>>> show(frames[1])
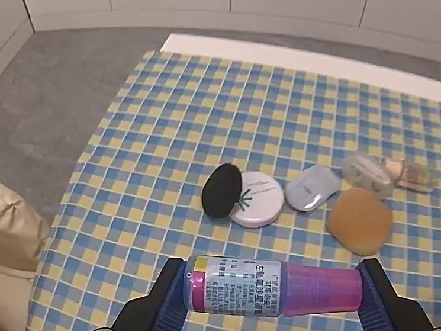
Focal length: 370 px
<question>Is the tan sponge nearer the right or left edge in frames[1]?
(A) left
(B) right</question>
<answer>B</answer>
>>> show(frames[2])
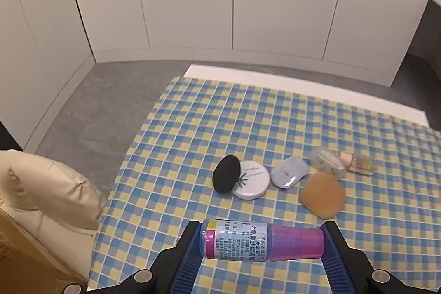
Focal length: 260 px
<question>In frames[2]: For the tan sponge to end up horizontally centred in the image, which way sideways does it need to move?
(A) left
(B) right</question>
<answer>A</answer>
